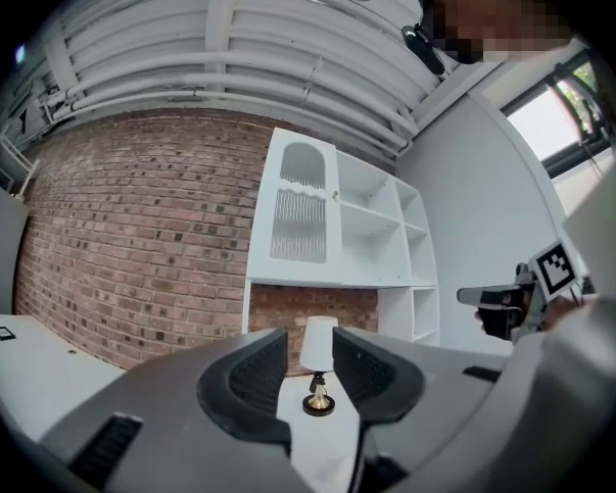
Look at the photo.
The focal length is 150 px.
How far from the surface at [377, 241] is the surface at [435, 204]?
81.3 cm.
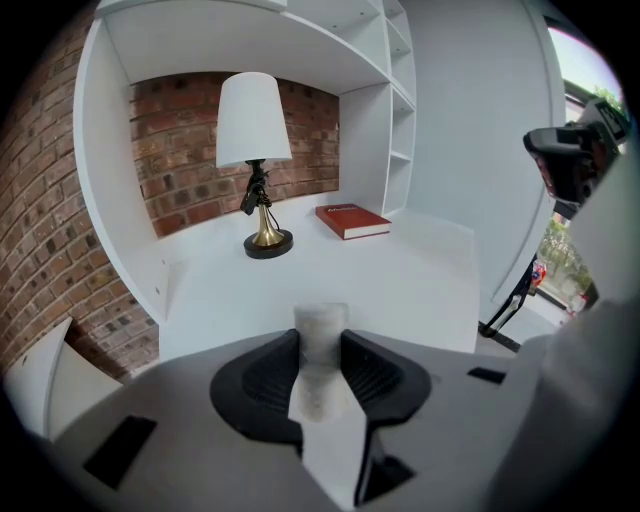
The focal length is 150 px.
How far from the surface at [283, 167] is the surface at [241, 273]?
44.8 cm.
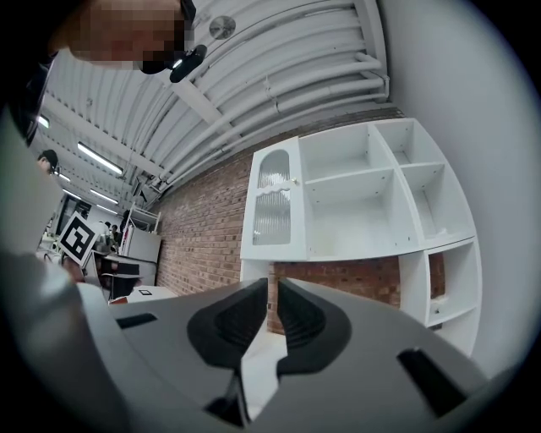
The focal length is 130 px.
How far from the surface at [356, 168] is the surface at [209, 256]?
142.2 cm.
